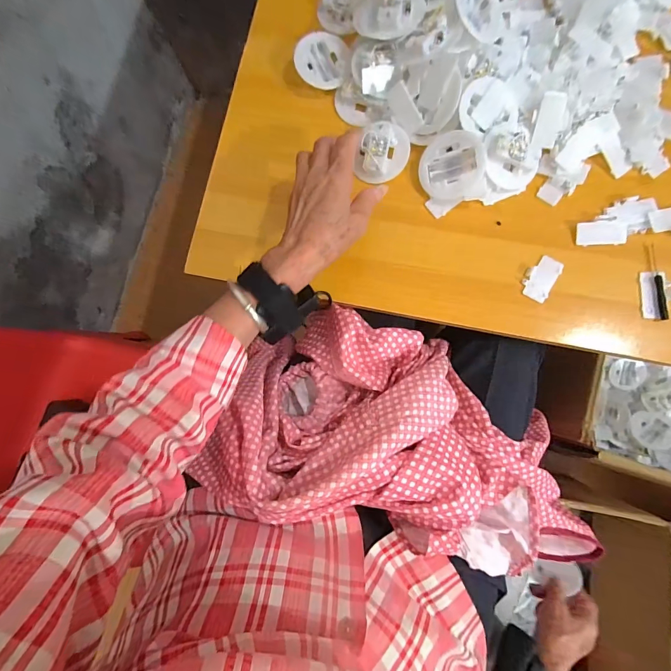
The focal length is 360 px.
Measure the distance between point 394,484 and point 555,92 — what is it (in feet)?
1.373

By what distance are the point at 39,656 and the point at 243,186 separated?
0.427 m

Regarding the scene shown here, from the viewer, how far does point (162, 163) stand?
0.958 m

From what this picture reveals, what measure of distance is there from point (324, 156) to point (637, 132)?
327 mm

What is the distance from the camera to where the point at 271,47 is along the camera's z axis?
42.9 centimetres

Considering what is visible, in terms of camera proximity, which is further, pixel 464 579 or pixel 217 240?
pixel 217 240

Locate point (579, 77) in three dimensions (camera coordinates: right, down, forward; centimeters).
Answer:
(25.4, -26.9, 37.0)

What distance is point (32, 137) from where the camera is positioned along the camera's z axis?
0.648 m

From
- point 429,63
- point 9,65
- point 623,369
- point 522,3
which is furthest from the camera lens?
point 623,369

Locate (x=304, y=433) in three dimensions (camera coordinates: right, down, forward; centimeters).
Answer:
(-3.2, 10.0, 36.1)

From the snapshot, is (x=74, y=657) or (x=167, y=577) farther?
(x=167, y=577)

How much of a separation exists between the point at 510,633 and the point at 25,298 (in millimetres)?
980

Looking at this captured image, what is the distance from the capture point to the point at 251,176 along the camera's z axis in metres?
0.435

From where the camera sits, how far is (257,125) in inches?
16.83

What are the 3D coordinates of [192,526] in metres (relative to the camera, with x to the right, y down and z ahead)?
(-0.140, 0.187, 0.348)

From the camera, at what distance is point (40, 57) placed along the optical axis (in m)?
0.624

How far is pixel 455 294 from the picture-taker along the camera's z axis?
0.399 metres

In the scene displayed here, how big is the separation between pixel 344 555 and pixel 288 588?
62 mm

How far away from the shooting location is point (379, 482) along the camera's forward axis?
0.316 m

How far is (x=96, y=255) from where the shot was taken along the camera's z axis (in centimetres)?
84.3

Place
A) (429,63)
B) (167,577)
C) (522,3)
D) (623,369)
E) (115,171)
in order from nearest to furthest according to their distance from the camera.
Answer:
(167,577) → (429,63) → (522,3) → (623,369) → (115,171)

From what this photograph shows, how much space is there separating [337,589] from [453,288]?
12.27 inches

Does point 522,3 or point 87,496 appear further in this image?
point 522,3
